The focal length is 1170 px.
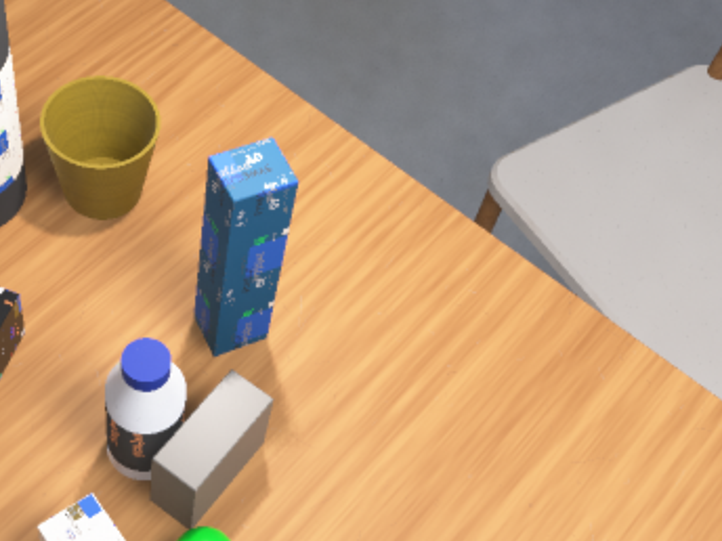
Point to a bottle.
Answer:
[141,405]

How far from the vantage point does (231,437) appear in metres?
0.727

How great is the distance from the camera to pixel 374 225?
3.028 feet

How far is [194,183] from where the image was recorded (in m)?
0.916

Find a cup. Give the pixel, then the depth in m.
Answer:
(101, 137), 0.895 m

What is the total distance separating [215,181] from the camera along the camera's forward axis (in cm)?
69.8

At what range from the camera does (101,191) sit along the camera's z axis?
84.1 centimetres

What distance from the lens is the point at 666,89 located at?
5.435 ft
